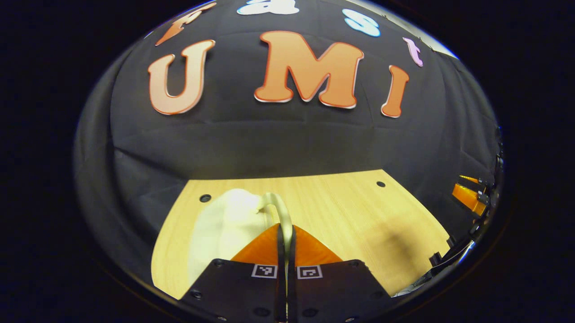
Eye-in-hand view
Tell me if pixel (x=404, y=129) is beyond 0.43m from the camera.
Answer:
yes
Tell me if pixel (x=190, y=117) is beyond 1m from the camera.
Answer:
no
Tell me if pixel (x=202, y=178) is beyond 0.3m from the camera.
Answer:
yes
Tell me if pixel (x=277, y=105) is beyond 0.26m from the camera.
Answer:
yes
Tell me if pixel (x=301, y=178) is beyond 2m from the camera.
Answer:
no
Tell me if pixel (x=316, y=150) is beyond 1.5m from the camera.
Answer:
no
